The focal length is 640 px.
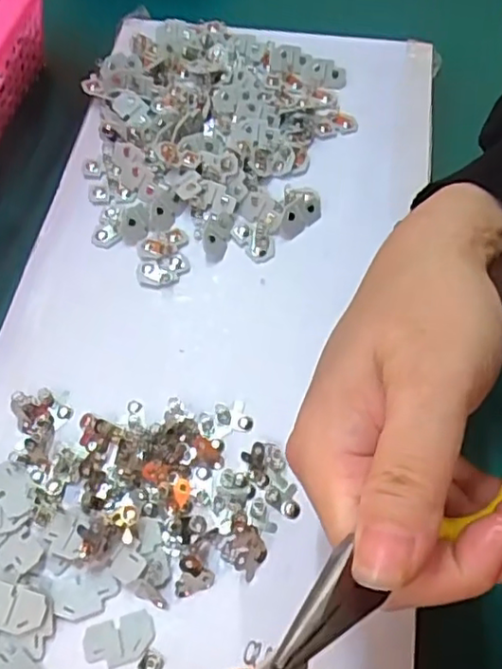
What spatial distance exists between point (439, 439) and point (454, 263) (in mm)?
58

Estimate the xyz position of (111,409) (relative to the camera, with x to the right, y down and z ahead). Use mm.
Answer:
(-64, 35, 294)

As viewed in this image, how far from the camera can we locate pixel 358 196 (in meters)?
0.35

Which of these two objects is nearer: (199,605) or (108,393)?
(199,605)

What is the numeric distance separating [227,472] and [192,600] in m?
0.05

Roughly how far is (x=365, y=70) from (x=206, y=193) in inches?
5.71

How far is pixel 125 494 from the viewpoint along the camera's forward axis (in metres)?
0.28

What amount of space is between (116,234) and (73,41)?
0.36 metres

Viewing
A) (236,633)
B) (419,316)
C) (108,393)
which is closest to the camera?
(419,316)

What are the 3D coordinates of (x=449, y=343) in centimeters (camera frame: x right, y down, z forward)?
(5.4, 0.2, 17.6)

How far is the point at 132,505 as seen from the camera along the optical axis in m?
0.27

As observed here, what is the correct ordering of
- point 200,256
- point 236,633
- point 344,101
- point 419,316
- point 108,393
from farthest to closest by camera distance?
point 344,101, point 200,256, point 108,393, point 236,633, point 419,316

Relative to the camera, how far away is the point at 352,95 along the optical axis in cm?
38.8

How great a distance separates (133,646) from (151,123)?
27.0cm

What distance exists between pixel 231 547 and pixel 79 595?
0.207 ft

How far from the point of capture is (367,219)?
345 millimetres

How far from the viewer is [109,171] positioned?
0.36 metres

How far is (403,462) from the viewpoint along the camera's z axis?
0.17 meters

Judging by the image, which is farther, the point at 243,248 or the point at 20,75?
the point at 20,75

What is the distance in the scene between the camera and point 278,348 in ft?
1.02

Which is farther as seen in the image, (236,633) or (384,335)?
(236,633)

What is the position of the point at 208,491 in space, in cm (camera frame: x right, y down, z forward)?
(-1.8, 6.7, 27.5)

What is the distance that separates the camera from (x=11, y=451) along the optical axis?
28.1 centimetres
